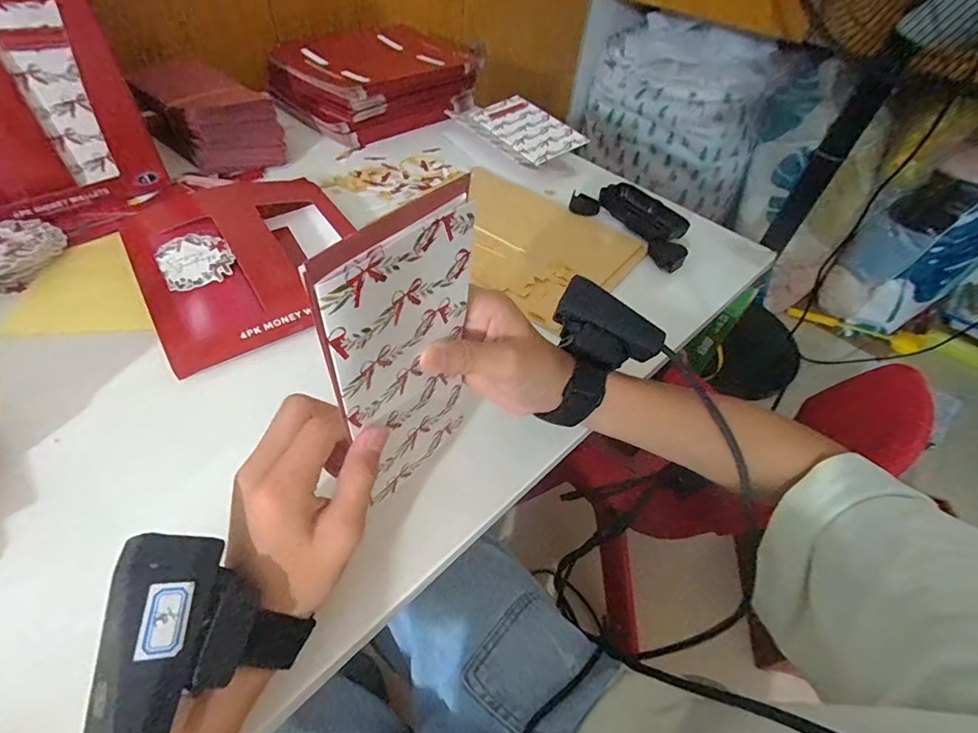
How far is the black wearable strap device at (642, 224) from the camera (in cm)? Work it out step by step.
Edges: (573, 193), (683, 263)
Real size ≈ 15.5 cm
Apparent size = √((683 - 573)² + (263 - 193)²) = 130 px
Focal length ≈ 450 px
Depth = focal length × real size / apparent size = 450 × 15.5 / 130 = 53.7 cm
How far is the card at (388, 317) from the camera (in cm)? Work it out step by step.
Edges: (467, 174), (375, 501)
Real size ≈ 17.9 cm
Apparent size = √((467 - 375)² + (501 - 174)²) = 340 px
Depth = focal length × real size / apparent size = 450 × 17.9 / 340 = 23.7 cm
